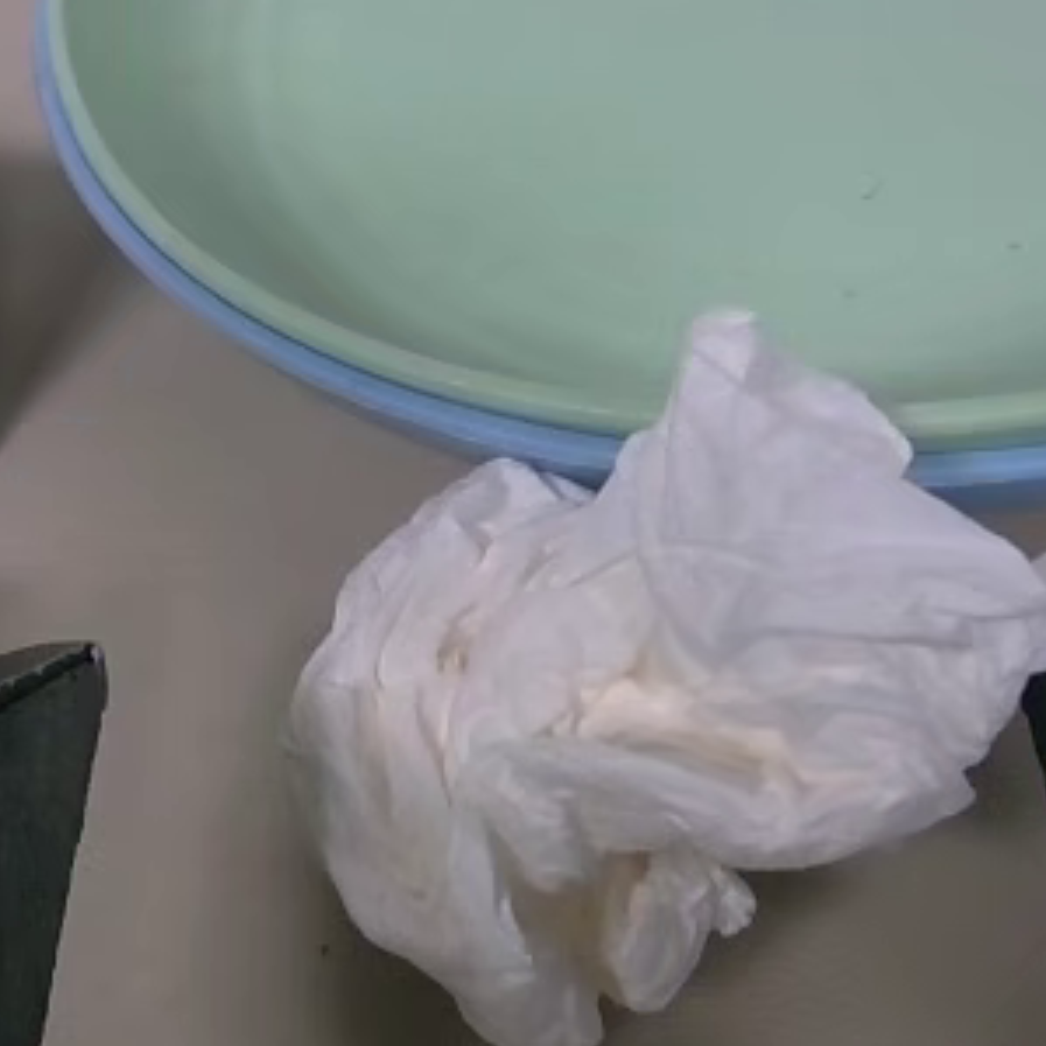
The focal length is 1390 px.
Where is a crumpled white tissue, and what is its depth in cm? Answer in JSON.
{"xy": [676, 659], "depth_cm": 9.1}
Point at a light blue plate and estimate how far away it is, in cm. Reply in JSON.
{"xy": [341, 390], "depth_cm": 11.5}
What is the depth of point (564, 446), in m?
0.107
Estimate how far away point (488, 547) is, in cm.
10.3
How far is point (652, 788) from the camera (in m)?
0.088
